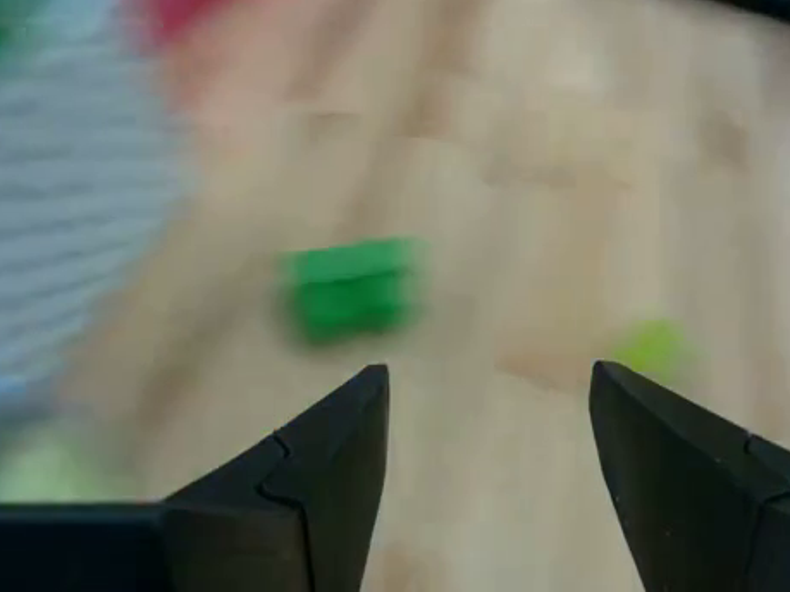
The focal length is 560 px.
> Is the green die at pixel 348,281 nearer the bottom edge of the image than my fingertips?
no
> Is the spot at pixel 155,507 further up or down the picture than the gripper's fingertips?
down
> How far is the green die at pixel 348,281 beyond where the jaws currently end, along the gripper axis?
14.9 cm
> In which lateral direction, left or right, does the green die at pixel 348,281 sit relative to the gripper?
left
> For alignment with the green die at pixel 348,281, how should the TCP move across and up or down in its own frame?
left: 5.5 cm; down: 3.1 cm
